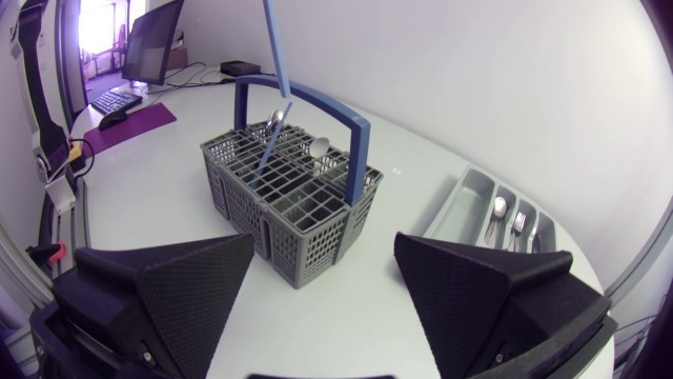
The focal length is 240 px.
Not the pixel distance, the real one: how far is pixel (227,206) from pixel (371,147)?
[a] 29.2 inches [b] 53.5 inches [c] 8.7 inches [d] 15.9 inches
d
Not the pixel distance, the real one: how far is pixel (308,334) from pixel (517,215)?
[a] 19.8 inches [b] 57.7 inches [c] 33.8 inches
a
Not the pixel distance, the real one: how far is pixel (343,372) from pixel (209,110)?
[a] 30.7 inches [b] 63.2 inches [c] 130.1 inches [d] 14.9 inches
a
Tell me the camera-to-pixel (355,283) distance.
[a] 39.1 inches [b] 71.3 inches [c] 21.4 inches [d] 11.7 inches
d
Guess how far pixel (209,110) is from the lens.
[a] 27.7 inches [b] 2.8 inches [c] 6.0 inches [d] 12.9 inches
a
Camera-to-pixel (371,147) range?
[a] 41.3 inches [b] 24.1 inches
b
